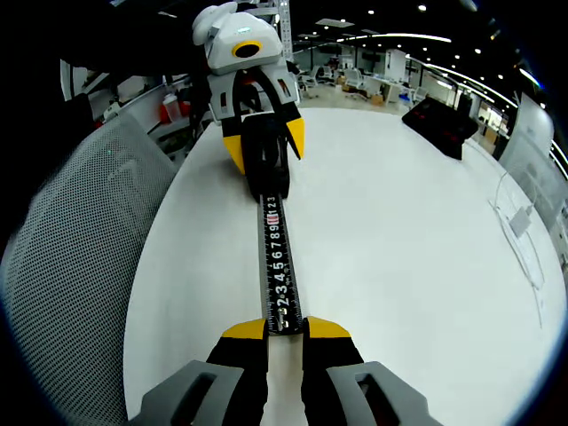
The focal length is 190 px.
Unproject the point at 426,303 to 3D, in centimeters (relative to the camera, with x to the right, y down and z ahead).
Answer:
(12.7, 7.0, 12.3)

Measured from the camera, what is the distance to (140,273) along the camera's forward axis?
0.521 ft

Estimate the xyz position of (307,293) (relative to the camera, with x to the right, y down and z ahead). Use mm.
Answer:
(18, 55, 143)

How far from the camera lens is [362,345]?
0.111 meters

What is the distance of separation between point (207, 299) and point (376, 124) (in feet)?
1.689

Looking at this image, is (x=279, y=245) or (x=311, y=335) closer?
(x=311, y=335)

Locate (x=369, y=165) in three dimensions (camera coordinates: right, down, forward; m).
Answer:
(0.131, -0.092, 0.260)

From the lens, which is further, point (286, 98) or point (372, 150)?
point (372, 150)

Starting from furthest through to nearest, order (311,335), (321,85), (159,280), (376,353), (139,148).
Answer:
(321,85) → (139,148) → (159,280) → (376,353) → (311,335)

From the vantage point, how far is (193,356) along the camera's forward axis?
109 millimetres

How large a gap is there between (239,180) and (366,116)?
43.7 centimetres

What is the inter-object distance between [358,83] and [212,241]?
413.6 cm

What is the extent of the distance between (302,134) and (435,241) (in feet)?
0.661

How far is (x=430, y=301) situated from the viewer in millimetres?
123

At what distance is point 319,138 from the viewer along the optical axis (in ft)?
1.065

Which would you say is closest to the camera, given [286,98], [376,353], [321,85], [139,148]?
[376,353]

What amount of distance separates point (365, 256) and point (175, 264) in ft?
0.614

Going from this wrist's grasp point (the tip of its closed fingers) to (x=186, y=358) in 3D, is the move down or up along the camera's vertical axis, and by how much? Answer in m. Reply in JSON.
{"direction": "down", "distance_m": 0.044}

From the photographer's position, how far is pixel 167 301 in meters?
0.140

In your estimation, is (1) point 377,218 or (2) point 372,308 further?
(1) point 377,218

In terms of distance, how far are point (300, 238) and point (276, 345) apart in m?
0.101

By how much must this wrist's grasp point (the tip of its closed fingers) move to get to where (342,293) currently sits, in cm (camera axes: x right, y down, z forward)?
(4.2, -0.6, 1.5)

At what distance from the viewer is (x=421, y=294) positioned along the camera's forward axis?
13.0 centimetres

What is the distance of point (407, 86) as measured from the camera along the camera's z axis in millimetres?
2585

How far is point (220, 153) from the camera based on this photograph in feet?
1.041

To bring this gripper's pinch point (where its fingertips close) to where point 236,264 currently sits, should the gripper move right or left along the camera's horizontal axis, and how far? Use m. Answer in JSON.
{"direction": "left", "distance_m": 0.048}

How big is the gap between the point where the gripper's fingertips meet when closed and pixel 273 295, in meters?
0.017
